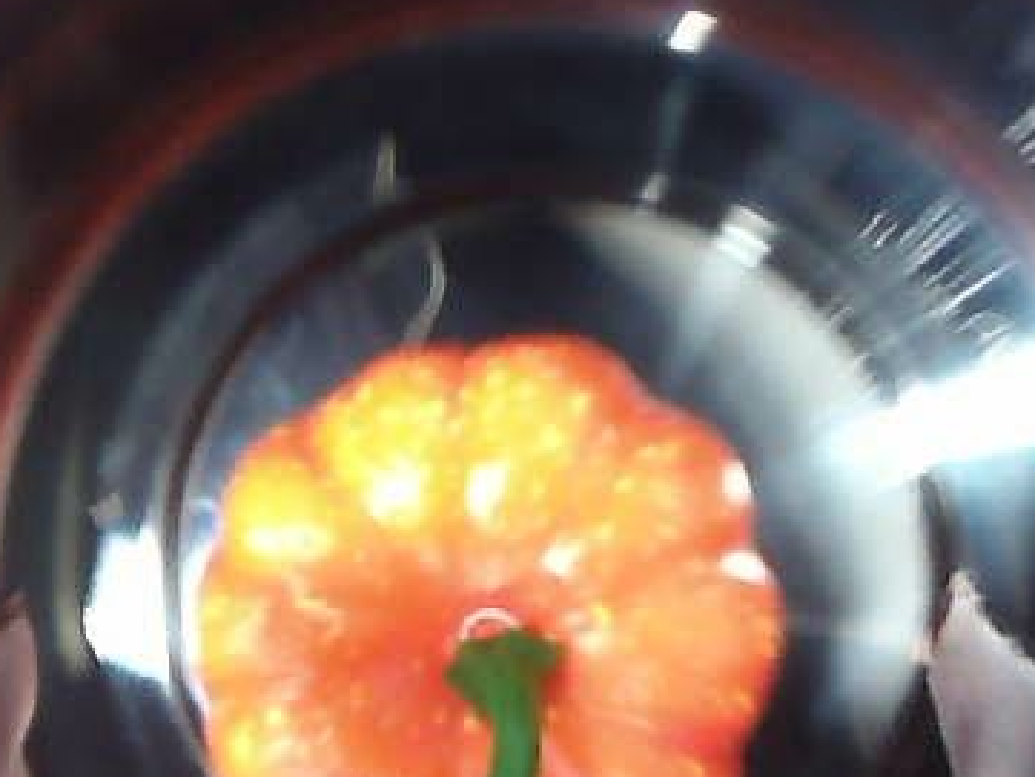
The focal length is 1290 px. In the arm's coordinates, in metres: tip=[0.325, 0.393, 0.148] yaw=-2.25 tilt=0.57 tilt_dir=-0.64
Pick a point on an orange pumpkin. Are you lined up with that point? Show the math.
Orange pumpkin: at (485, 528)
Where the gripper would land: (488, 625)
Offset right in the picture ≈ 0.000 m
Offset up in the picture ≈ 0.011 m
Picture right, in the arm's axes = (cos(yaw), sin(yaw)) = (cos(-2.25), sin(-2.25)) = (-0.628, -0.778)
Picture up, in the arm's axes = (-sin(yaw), cos(yaw)) = (0.778, -0.628)
Move = offset right × picture right + offset up × picture up = 0.000 × (-0.628, -0.778) + 0.011 × (0.778, -0.628) = (0.009, -0.007) m
Target = tip + move = (0.325, 0.393) + (0.009, -0.007) = (0.334, 0.386) m
Distance to move = √(0.009² + (-0.007)²) = 0.011 m
Lined up (within 0.02 m)? 0.011 < 0.02, so yes
